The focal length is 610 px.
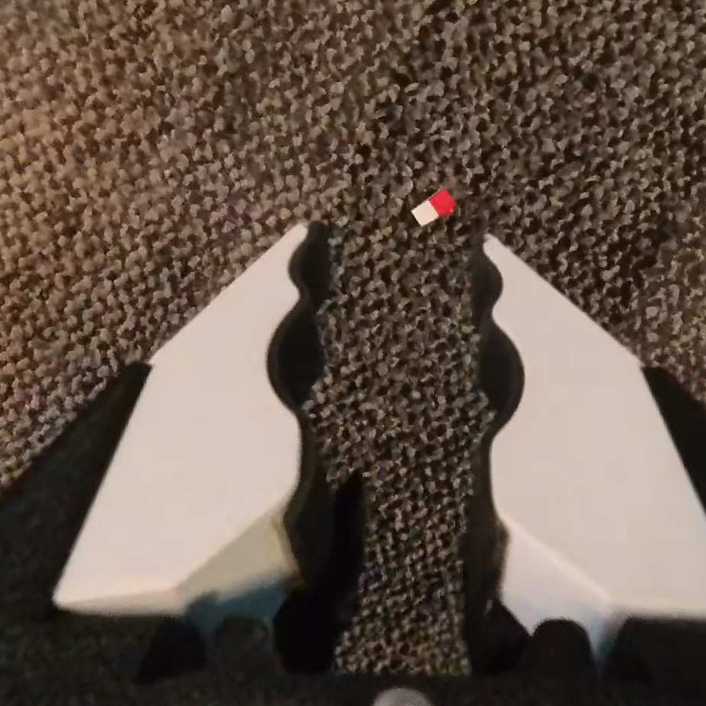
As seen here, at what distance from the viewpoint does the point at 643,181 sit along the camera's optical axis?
0.249m

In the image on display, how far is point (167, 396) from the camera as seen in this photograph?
0.297 feet

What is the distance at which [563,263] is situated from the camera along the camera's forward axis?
261 mm

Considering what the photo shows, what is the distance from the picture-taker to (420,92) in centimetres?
24.1

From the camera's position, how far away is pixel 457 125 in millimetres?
245

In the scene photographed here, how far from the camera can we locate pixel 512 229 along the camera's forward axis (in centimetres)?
25.7

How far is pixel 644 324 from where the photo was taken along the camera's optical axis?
269mm

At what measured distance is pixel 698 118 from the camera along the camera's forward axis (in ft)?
0.789

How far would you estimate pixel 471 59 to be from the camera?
0.237 metres

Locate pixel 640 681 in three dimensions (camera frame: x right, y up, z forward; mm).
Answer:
(28, -31, 60)
